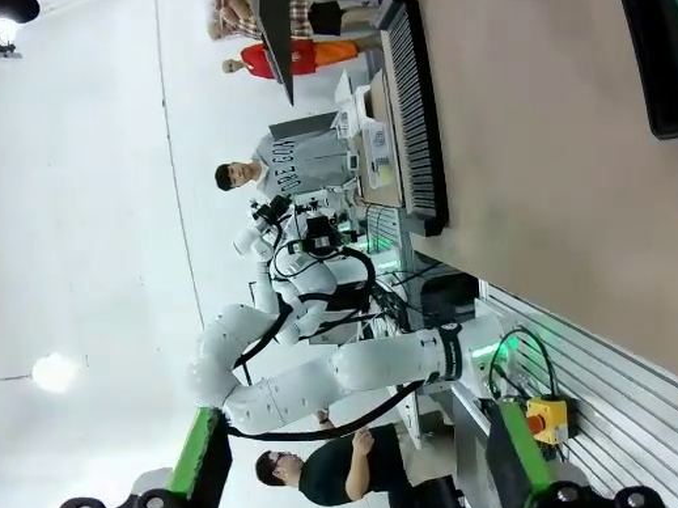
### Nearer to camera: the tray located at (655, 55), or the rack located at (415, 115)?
the tray

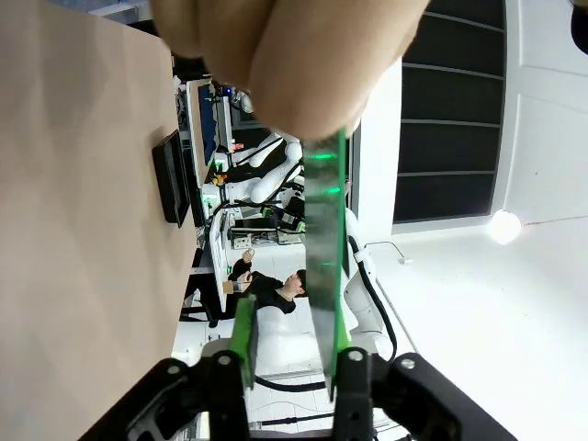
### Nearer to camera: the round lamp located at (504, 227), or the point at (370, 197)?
the round lamp located at (504, 227)

